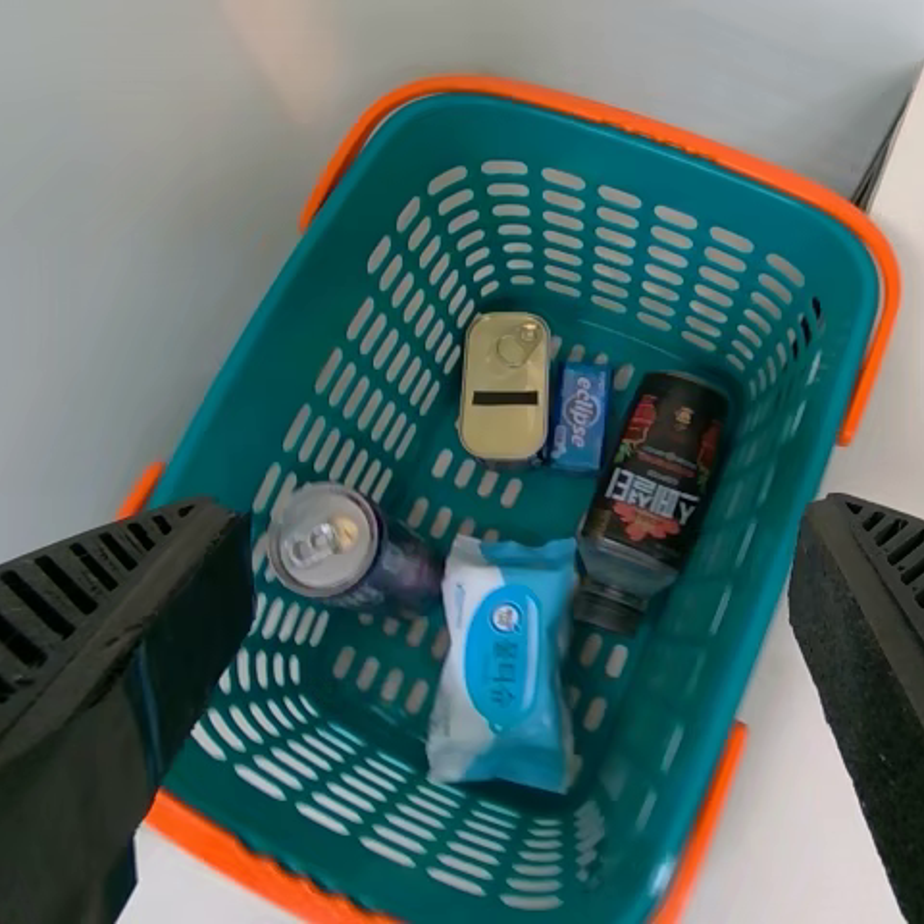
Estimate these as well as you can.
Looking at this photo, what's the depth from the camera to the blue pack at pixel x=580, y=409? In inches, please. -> The blue pack at pixel x=580, y=409 sits about 19.9 inches away.
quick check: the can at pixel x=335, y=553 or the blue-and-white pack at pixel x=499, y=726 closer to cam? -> It's the can.
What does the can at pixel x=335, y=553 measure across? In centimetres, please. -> Somewhere near 4.8 centimetres.
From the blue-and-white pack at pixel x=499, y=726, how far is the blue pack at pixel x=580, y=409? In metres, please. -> 0.206 metres
